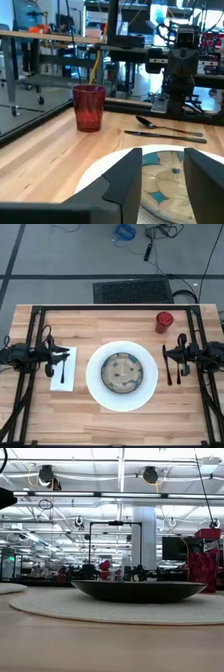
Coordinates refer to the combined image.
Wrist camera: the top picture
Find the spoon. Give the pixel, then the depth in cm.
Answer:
(147, 122), 64.2 cm

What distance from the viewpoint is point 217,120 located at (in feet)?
2.267

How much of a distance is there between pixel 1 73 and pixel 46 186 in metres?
5.005

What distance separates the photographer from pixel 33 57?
3.357 m

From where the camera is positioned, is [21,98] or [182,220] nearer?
[182,220]

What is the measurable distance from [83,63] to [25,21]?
4.120ft

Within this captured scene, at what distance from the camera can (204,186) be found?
0.075 meters

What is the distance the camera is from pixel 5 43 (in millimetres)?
3076

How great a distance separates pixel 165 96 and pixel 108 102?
0.213 meters

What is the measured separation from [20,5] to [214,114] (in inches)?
148.76

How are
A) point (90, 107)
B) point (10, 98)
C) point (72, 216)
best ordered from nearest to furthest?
point (72, 216)
point (90, 107)
point (10, 98)

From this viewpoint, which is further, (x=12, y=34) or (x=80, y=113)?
(x=12, y=34)

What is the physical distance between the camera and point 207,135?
59.2cm

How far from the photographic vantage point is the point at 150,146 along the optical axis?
0.507 meters

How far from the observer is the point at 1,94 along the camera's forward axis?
3.772 metres

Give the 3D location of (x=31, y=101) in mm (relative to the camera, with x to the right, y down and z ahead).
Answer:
(-1179, -161, 3567)

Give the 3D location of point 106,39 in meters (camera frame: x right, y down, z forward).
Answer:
(-0.022, -0.356, 1.128)

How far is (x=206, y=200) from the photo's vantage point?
0.240ft
